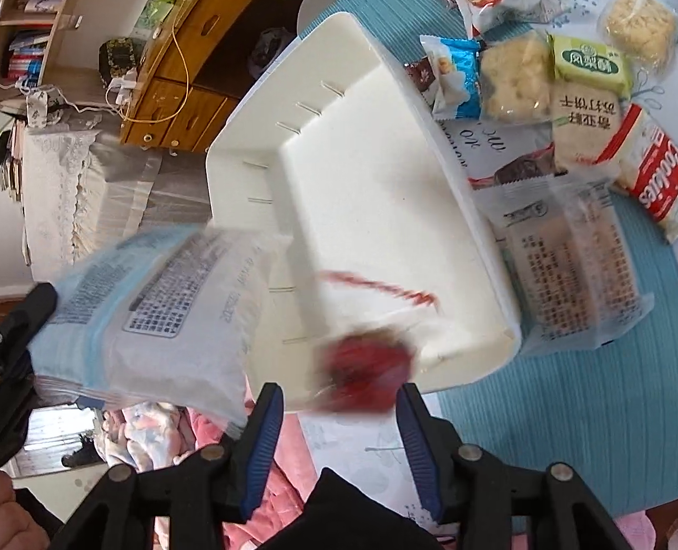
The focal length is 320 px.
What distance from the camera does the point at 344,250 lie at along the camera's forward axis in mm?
325

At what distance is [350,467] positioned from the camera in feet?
1.05

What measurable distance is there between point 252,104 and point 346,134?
0.11 metres

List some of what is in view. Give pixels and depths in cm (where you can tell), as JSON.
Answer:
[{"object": "red snack", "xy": [367, 365]}, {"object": "tray", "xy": [242, 166], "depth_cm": 38.4}]

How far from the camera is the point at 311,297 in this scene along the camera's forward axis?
1.163ft

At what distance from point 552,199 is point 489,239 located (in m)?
0.05

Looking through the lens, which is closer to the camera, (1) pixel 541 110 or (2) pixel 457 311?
(1) pixel 541 110

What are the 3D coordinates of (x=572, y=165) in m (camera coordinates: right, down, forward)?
(0.161, -0.081, 0.172)

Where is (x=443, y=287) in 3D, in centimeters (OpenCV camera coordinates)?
(8.6, 0.9, 25.5)

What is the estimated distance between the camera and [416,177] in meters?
0.27

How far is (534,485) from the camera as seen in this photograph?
59 mm

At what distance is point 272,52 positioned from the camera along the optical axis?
3.775 feet

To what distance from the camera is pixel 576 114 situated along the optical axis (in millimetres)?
164

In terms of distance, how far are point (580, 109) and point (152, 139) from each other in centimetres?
134.5

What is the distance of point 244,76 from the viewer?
1166 mm

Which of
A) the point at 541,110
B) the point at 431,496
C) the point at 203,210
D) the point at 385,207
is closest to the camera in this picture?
the point at 431,496

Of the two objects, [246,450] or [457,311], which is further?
[457,311]

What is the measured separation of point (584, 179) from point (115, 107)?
5.000ft
